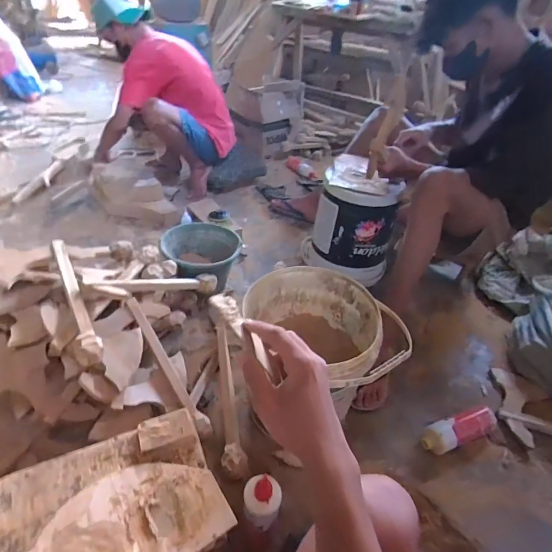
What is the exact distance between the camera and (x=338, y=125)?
227.8 cm

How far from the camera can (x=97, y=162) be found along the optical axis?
63.49 inches

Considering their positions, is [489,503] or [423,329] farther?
[423,329]

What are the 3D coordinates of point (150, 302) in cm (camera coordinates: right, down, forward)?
(-32.2, 6.8, 95.5)

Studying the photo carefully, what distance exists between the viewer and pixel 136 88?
1482 millimetres

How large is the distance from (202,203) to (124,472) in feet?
3.861

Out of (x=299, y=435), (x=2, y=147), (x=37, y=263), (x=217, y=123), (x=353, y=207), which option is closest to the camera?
(x=299, y=435)

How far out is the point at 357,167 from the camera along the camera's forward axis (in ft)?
4.099

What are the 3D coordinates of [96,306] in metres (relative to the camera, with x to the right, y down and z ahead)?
(-0.422, 0.072, 0.871)

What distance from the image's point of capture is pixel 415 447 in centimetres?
92.9

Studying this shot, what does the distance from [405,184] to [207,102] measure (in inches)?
37.76

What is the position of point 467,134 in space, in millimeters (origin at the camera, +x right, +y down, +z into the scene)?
(582, -431, 1130)

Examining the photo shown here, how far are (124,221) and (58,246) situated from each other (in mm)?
699

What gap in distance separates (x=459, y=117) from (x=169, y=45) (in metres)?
1.112

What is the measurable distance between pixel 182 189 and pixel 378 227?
3.274 feet

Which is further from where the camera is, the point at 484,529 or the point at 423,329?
the point at 423,329

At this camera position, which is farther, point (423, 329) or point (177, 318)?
point (423, 329)

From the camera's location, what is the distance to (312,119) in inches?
82.15

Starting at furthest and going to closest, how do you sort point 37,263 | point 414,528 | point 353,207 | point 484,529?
1. point 353,207
2. point 37,263
3. point 484,529
4. point 414,528

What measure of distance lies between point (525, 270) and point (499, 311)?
16.1 cm

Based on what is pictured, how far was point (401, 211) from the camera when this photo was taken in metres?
1.200

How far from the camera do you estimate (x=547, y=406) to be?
101.9cm

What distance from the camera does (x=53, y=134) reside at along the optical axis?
2.245 meters
